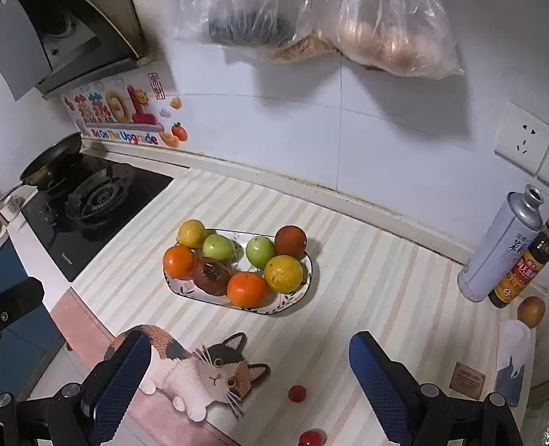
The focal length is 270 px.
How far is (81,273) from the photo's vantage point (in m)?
0.521

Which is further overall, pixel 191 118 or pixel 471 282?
pixel 191 118

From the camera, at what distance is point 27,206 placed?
0.794m

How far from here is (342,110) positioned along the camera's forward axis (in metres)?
0.426

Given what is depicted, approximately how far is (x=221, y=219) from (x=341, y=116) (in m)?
0.333

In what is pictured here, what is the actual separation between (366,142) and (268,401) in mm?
448

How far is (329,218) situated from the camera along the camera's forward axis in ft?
1.871

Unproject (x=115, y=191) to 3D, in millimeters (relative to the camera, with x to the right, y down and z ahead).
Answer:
(-450, -103, 681)

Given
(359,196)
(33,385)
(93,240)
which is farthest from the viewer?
(33,385)

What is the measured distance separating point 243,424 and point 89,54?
84.2 cm

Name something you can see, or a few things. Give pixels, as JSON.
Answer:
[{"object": "grey canister", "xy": [500, 247]}, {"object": "sauce bottle", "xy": [526, 264]}]

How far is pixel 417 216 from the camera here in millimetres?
482

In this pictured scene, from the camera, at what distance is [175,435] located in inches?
11.40

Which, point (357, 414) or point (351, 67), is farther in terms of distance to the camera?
point (351, 67)

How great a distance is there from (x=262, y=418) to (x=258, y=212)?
0.413m

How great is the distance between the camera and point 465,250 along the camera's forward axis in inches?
17.30

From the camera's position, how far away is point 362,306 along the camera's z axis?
1.396 ft

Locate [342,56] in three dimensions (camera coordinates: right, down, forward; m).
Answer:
(0.110, -0.262, 0.355)
